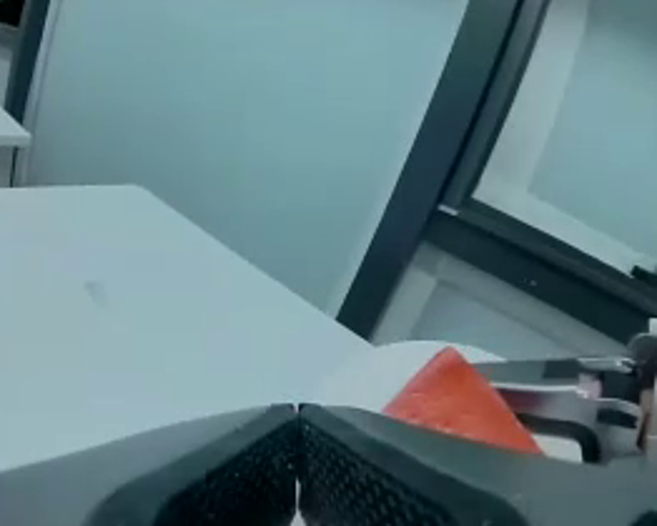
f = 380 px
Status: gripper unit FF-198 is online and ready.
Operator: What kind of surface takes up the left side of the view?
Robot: It is a smooth, plain white tabletop.
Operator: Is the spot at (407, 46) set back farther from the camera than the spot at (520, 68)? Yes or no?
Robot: Yes.
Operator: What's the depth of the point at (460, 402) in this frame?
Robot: The depth is 0.170 m.
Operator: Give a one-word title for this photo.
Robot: Workspace
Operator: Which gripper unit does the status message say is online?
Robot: Unit FF-198
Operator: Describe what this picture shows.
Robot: A dark gripper is in the foreground of a tilted view of a white table, with a red wedge-shaped object near some metal parts on the right and pale panels with dark frames behind.
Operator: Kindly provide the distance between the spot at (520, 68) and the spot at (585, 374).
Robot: I get 0.570 m.
